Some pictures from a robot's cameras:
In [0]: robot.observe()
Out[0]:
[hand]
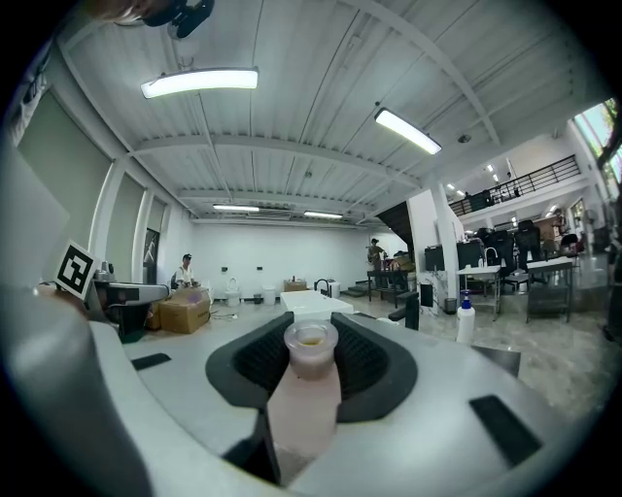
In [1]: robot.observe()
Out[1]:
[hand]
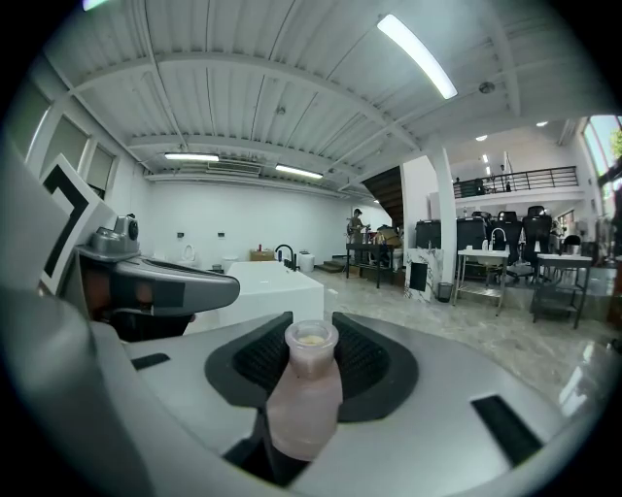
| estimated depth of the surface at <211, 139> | 2.22 metres |
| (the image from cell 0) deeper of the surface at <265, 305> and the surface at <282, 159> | the surface at <265, 305> |
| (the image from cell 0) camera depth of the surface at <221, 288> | 4.31 metres |
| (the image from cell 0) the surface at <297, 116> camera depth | 1.62 metres |
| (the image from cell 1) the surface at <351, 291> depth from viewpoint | 2.81 metres |
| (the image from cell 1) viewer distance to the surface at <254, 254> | 3.59 metres |
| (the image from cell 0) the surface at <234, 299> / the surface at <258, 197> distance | 3.04 metres |
